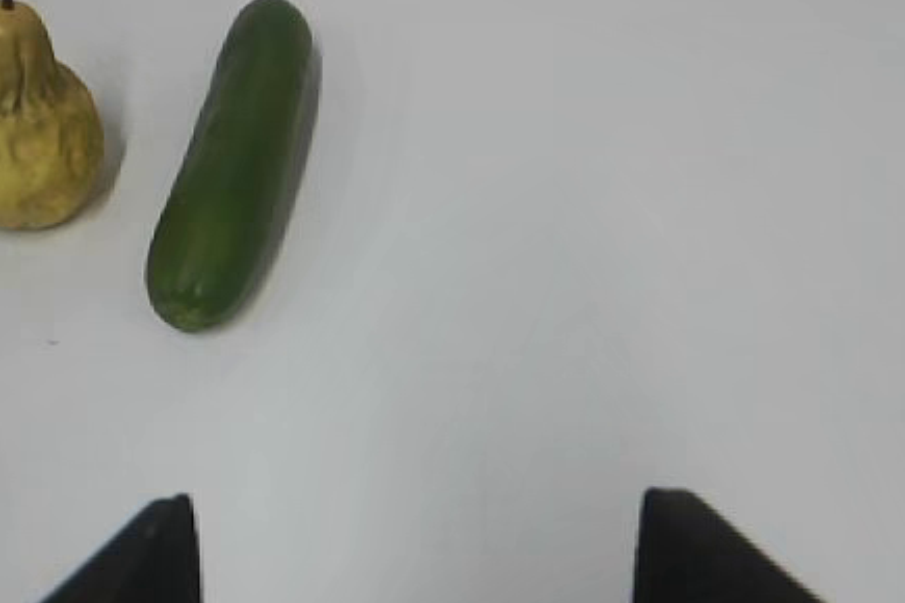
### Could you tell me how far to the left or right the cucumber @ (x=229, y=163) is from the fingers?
Roughly 6.8 centimeters left.

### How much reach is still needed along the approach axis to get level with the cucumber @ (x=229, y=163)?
Around 30.1 centimeters forward.

